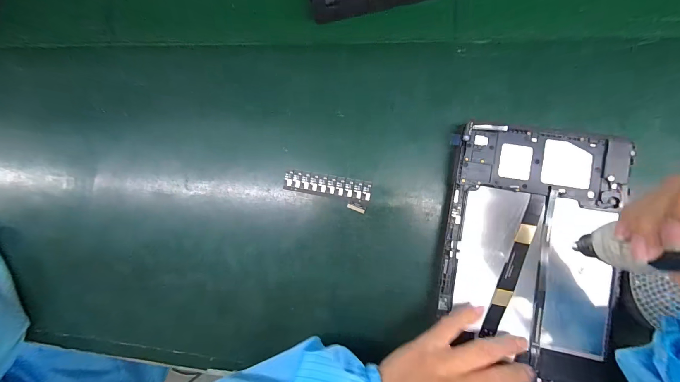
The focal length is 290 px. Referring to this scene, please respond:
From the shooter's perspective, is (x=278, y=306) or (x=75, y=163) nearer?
(x=278, y=306)

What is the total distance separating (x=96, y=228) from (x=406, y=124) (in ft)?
1.289

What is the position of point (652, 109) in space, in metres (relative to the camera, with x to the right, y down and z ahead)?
(0.312, -0.081, 0.288)

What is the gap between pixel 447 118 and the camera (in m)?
0.320

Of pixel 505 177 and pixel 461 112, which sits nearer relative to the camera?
pixel 505 177

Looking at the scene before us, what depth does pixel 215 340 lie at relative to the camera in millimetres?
328

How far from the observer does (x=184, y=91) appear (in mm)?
358

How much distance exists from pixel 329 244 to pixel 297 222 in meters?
0.045

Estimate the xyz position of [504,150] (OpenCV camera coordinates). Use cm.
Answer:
(16.1, -3.9, 28.2)

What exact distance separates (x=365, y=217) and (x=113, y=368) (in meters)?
0.586

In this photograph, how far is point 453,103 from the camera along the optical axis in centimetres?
31.9

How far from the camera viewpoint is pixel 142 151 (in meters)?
0.364

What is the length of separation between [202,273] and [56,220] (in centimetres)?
21.5

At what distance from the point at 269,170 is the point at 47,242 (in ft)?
1.004

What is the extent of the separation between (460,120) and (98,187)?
465mm

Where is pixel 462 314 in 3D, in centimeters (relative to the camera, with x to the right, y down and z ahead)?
(10.8, 10.9, 25.6)

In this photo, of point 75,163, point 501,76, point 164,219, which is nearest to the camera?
point 501,76

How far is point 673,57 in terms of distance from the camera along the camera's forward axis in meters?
0.288

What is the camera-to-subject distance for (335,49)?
34.7 centimetres

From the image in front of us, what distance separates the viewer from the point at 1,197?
0.391 meters

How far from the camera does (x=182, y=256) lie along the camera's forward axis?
340 millimetres

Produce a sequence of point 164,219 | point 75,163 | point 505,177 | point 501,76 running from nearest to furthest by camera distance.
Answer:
point 505,177 < point 501,76 < point 164,219 < point 75,163

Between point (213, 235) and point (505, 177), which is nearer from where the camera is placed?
point (505, 177)
